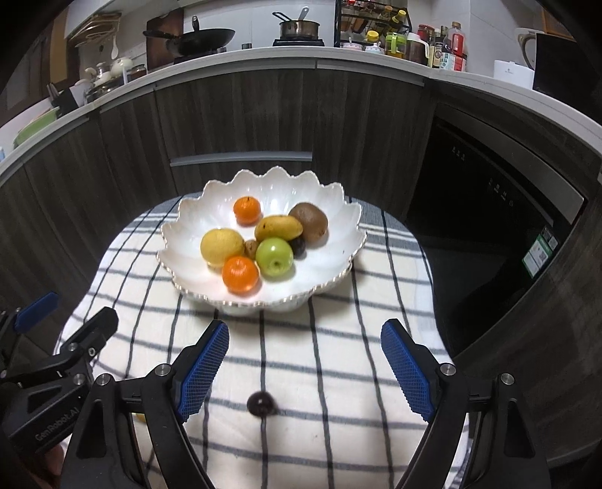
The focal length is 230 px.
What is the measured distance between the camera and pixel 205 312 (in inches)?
10.60

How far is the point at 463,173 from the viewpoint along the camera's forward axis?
1.502ft

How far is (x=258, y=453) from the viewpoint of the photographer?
0.16 meters

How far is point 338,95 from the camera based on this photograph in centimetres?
59.0

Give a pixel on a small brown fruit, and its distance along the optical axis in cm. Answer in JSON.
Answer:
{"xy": [251, 248], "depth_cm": 30.7}

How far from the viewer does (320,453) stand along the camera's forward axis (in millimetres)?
161

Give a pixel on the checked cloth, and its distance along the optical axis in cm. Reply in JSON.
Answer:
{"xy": [320, 361], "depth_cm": 23.1}

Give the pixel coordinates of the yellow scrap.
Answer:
[140,416]

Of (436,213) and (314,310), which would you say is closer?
(314,310)

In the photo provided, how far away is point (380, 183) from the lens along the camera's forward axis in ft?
2.65

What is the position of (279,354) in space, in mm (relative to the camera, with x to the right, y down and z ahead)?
(-27, 103, 237)

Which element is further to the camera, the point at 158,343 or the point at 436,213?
the point at 436,213

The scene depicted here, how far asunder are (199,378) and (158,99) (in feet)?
3.06

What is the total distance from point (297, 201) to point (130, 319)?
324mm

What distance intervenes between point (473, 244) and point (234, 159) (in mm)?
802

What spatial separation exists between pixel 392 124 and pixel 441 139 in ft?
0.60

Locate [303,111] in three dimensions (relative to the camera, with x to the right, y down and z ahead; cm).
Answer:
(-0.3, -47.4, 63.9)

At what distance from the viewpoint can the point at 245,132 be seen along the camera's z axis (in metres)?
0.70

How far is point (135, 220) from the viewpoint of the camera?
403 mm
